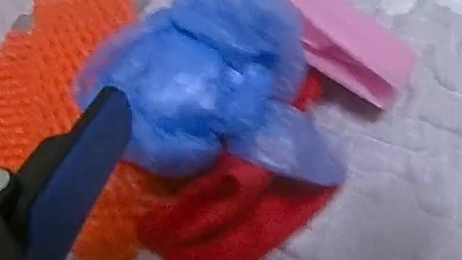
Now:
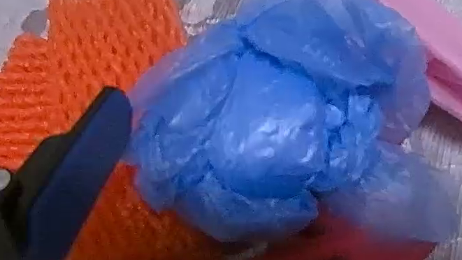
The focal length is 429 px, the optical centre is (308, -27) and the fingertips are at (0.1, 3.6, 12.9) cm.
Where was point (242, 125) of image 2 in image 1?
[164, 79]
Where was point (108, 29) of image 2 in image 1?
[80, 23]
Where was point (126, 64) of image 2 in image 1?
[92, 50]
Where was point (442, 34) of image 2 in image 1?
[342, 25]
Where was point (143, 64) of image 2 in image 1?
[102, 45]
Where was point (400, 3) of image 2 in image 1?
out of view
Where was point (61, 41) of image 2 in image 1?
[42, 34]
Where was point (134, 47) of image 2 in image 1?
[100, 36]
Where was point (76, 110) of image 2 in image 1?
[52, 85]
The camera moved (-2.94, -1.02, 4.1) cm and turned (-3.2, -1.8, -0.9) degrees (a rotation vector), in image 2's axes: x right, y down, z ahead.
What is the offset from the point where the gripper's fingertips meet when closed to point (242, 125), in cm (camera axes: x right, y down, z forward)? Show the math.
Match in image 1: (164, 79)
Lens distortion: large, but it has little effect on this depth
With the camera's turn undone = (164, 79) rotated by (3.2, 1.8, 0.9) degrees = (179, 51)
Disparity in y = 51 - 125 = -74 px
Pixels from centre = 51 - (-27) = 78 px
Depth = (focal length * move down - pixels from centre * move ahead) / disparity = (429 * (-1.02) - 78 * 4.1) / (-74) = (-437.58 - 319.8) / (-74) = -757.38 / (-74) = 10.2 cm
Right of the camera ≈ -1.7 cm
Down from the camera ≈ 3.8 cm
Offset = (right, down, depth) - fingertips = (-1.7, 3.8, 10.2) - (0.1, 3.6, 12.9) = (-1.8, 0.2, -2.7) cm
Between the fingers? maybe
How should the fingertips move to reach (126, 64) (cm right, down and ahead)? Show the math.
Match in image 1: (92, 50)
Lens distortion: large, but it has little effect on this depth
With the camera's turn undone = (92, 50) rotated by (3.2, 1.8, 0.9) degrees = (109, 21)
Disparity in y = 21 - 64 = -43 px
Pixels from centre = 21 - (-27) = 48 px
Depth = (focal length * move down - pixels from centre * move ahead) / disparity = (429 * (-1.02) - 48 * 4.1) / (-43) = (-437.58 - 196.8) / (-43) = -634.38 / (-43) = 14.8 cm
Right of the camera ≈ -6.8 cm
Down from the camera ≈ 3.4 cm
Offset = (right, down, depth) - fingertips = (-6.8, 3.4, 14.8) - (0.1, 3.6, 12.9) = (-6.9, -0.2, 1.9) cm
Between the fingers? no
